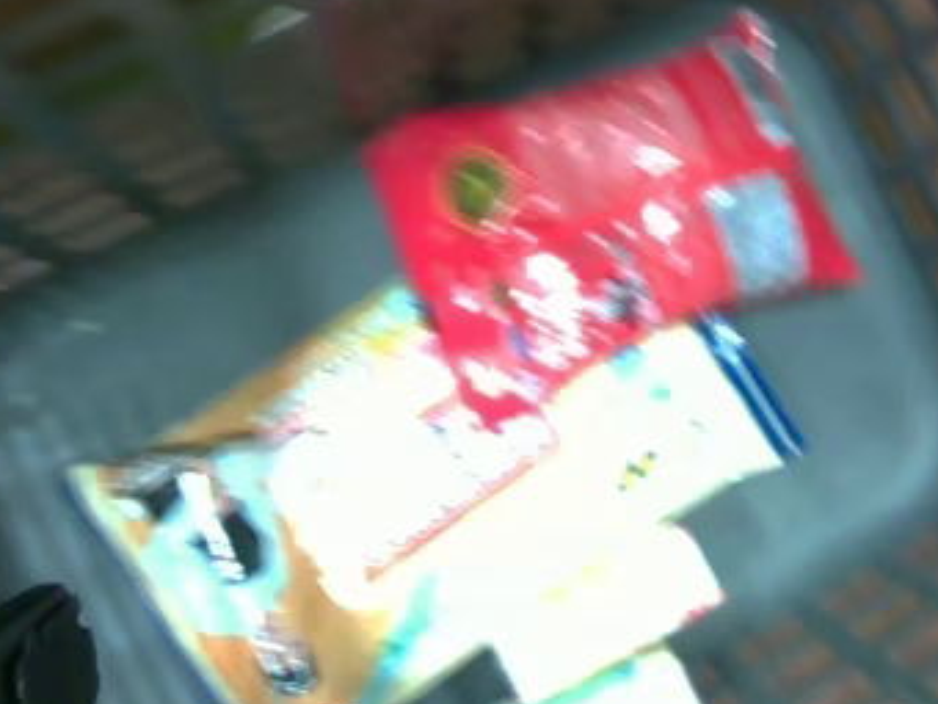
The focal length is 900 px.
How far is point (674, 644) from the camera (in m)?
0.33
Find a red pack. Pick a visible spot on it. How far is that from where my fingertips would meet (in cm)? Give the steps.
Where the fingertips would meet: pixel (531, 631), depth ≈ 9.5 cm
Red pack: pixel (608, 211), depth ≈ 31.1 cm
Ahead = object depth - fingertip depth = 31.1 - 9.5 = 21.6 cm
Right of the fingertips ≈ 2.4 cm
Down from the fingertips ≈ -7.0 cm
Total distance = √(ahead² + right² + down²) = √(21.6² + 2.4² + (-7.0)²) = 22.8 cm
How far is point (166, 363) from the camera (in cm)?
32.9
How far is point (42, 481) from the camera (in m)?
0.32
